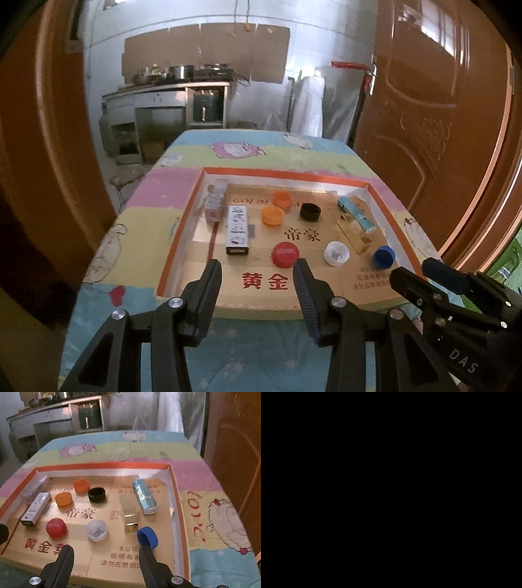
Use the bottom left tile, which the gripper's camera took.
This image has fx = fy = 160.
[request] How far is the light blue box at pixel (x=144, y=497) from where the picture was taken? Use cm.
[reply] I'd estimate 24.9 centimeters.
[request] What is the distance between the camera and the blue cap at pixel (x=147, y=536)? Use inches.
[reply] The depth is 7.0 inches.
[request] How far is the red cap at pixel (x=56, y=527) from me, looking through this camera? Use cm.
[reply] Roughly 22.4 centimeters.
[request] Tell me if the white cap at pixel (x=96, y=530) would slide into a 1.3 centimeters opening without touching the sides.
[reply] nope
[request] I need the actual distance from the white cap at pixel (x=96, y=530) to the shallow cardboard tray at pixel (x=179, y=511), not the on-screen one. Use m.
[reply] It comes to 0.115 meters.
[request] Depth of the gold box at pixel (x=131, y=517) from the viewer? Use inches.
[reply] The camera is 8.4 inches from the gold box at pixel (x=131, y=517).
